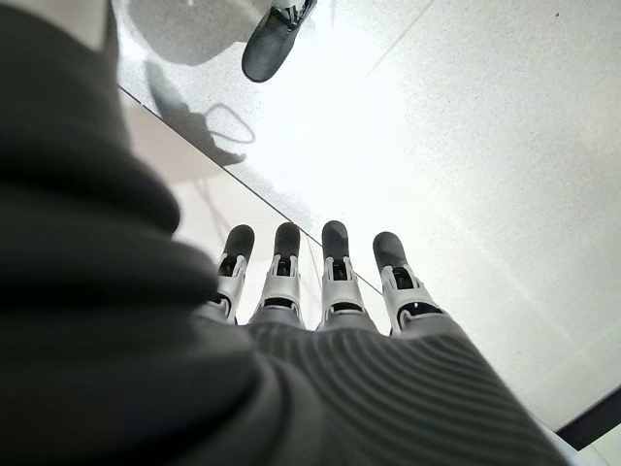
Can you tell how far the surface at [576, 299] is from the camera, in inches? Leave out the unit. 28
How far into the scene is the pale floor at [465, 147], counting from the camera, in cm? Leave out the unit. 57
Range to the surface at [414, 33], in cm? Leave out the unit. 50
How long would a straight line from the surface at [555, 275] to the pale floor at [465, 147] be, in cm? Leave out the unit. 42
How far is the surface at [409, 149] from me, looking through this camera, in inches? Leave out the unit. 22
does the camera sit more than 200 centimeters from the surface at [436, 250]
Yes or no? no
